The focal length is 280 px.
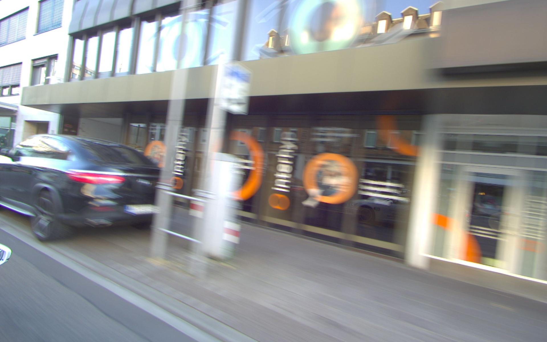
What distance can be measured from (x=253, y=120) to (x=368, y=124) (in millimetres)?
3193

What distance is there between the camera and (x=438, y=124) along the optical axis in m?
5.53

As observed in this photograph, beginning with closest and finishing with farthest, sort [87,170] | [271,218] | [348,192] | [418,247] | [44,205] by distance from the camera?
[87,170]
[44,205]
[418,247]
[348,192]
[271,218]

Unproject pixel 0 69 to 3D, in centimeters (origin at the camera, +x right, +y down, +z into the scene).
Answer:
(-1774, -681, 1817)

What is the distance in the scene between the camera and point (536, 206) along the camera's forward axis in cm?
580

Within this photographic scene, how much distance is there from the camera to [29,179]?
4818 mm

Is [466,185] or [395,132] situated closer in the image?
[395,132]

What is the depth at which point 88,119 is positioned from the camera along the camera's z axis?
46.9ft

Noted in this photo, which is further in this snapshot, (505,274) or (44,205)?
(505,274)

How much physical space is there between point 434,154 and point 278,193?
4.21 metres

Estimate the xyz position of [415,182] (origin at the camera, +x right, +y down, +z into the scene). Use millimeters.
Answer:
(2816, 67, 5608)

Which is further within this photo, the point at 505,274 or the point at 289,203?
the point at 289,203

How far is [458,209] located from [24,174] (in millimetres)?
8807

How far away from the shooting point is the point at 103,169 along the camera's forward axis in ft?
14.2

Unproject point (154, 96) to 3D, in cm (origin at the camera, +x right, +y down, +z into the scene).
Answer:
(-320, -212, 751)

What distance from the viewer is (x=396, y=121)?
20.1 ft

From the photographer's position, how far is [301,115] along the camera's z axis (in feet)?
23.6

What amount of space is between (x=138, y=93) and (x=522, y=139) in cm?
961

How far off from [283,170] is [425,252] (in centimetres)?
372

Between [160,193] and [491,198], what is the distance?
1448 centimetres

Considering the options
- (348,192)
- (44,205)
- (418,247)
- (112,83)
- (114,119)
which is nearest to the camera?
(44,205)

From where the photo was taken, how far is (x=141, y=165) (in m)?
4.87

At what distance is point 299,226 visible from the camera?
6904 millimetres
